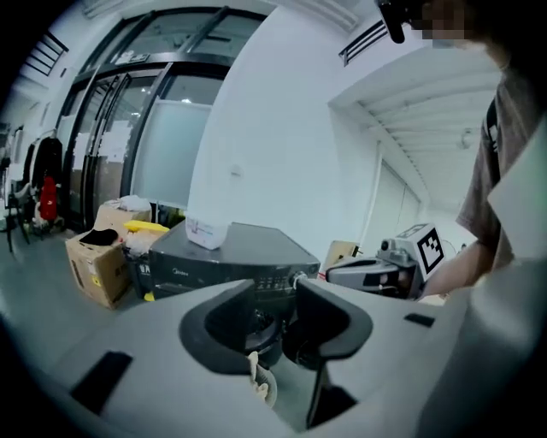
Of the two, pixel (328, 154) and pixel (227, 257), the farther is pixel (328, 154).
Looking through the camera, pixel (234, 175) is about 1.09 meters away.
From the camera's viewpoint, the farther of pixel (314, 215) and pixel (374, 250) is pixel (374, 250).
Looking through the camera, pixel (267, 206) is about 1.24 meters away.
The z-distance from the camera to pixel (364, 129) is 1.44 meters.
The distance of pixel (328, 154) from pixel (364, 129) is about 0.91 meters.
